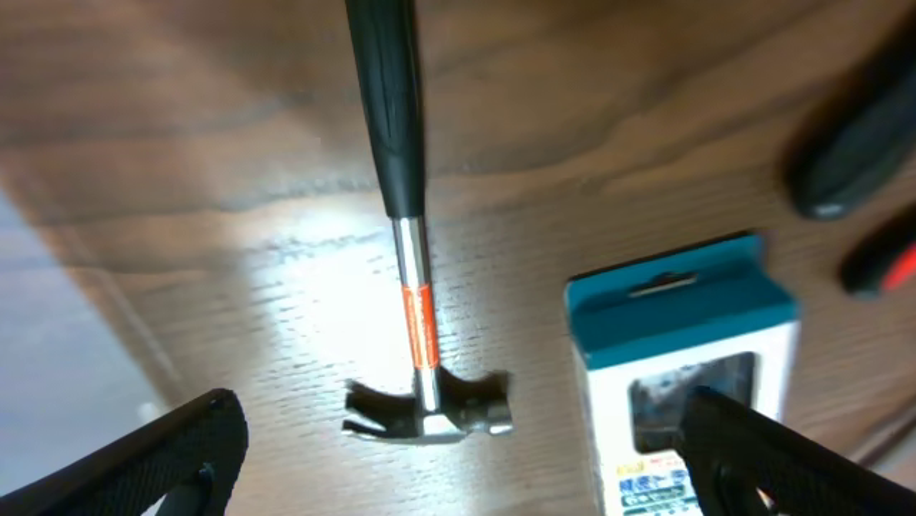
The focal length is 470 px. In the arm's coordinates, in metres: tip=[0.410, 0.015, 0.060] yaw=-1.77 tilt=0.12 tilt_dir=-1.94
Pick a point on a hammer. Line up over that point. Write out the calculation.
Hammer: pixel (455, 407)
Where the gripper would land: (430, 274)
Gap right in the picture ≈ 0.010 m
Gap up in the picture ≈ -0.062 m
Picture right, in the arm's axes = (cos(yaw), sin(yaw)) = (cos(-1.77), sin(-1.77)) = (-0.198, -0.980)
Picture up, in the arm's axes = (-sin(yaw), cos(yaw)) = (0.980, -0.198)
Move = gap right × picture right + gap up × picture up = 0.010 × (-0.198, -0.980) + (-0.062) × (0.980, -0.198) = (-0.063, 0.002) m
New position = tip + move = (0.410, 0.015) + (-0.063, 0.002) = (0.347, 0.017) m
Distance to move = √((-0.063)² + 0.002²) = 0.063 m
Already lined up (within 0.02 m)? 0.063 ≥ 0.02, so no
